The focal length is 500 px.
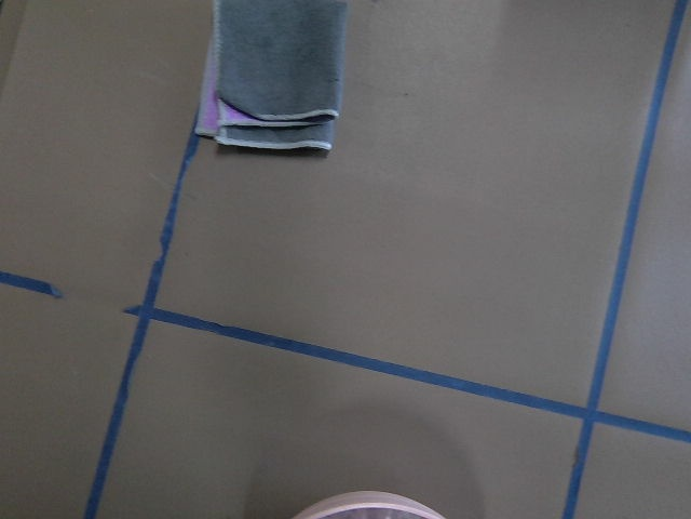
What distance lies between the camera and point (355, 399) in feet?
1.437

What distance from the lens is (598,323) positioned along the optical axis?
44.8cm

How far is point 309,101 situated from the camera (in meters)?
0.435

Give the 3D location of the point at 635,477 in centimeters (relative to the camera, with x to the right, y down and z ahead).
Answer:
(25.6, 19.4, 44.0)

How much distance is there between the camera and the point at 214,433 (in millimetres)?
433

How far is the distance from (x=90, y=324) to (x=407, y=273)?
0.927 feet

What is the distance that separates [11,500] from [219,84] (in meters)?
0.400

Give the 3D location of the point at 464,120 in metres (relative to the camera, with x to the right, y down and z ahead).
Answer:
(0.108, -0.125, 0.456)

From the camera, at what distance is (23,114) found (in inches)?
17.52

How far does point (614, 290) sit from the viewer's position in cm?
45.0

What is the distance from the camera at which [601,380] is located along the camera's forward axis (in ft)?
1.460

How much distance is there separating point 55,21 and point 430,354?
0.452 m

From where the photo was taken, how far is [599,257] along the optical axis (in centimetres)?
45.2

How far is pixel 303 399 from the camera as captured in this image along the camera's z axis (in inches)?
17.20

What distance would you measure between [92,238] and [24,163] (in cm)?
9.1

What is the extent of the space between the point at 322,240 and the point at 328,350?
0.098m

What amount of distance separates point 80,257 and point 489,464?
15.85 inches

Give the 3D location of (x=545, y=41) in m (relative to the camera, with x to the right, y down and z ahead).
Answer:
(0.185, -0.201, 0.463)
